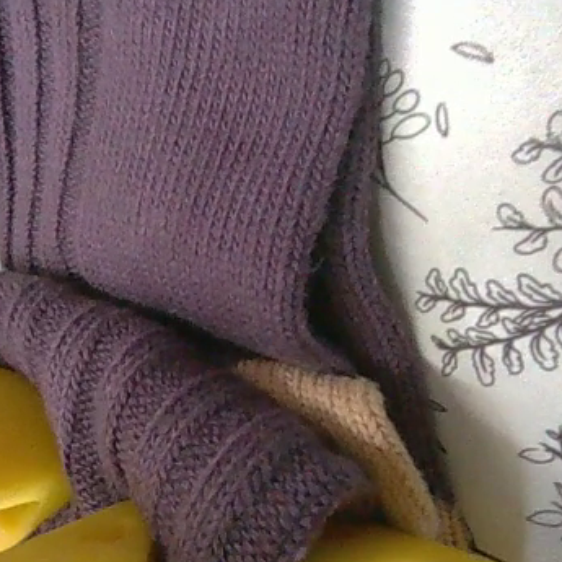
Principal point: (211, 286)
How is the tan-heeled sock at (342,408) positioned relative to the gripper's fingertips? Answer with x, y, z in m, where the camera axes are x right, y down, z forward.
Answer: [0.015, -0.020, -0.014]
